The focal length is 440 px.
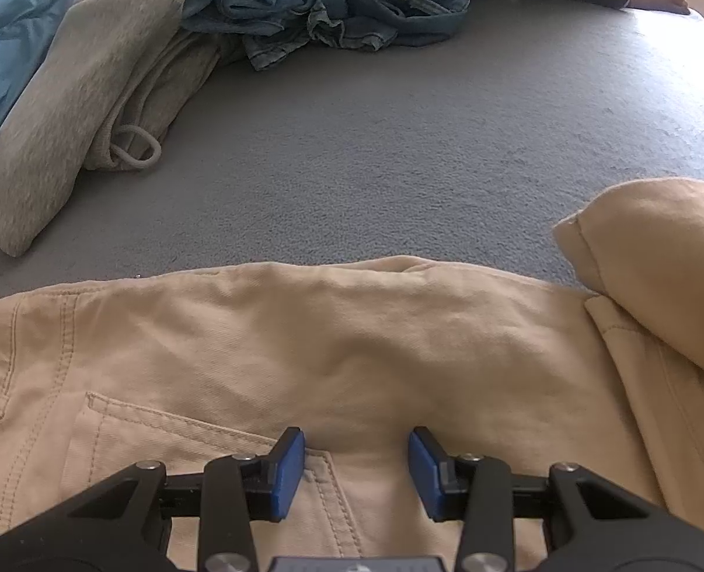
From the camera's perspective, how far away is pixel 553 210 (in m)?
0.20

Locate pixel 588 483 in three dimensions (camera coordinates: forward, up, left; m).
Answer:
(0.075, -0.041, -0.051)

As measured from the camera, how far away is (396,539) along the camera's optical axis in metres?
0.12

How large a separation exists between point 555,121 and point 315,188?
0.16 m

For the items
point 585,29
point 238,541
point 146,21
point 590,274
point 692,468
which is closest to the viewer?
point 238,541

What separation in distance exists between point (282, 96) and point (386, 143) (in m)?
0.10

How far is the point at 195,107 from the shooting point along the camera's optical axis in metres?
0.31

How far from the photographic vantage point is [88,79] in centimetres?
22.8

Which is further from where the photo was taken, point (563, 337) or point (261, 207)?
point (261, 207)

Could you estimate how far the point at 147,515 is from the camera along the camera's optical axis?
67mm

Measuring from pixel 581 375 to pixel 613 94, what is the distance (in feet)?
0.85

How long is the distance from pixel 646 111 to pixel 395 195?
0.22 meters

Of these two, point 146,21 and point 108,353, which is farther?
point 146,21

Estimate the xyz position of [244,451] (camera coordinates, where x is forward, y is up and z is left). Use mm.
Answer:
(146, -60, 40)

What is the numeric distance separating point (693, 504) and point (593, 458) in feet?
0.15

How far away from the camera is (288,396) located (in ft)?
0.50

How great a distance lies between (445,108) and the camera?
0.874 ft

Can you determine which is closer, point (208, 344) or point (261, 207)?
point (208, 344)

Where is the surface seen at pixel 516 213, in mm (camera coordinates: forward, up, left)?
(205, 38, -83)

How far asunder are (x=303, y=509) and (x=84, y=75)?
0.967ft

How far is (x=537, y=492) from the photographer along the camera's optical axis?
0.274ft

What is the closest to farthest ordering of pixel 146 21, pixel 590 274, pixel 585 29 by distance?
1. pixel 590 274
2. pixel 146 21
3. pixel 585 29

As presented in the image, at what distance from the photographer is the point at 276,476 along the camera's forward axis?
9.5 cm
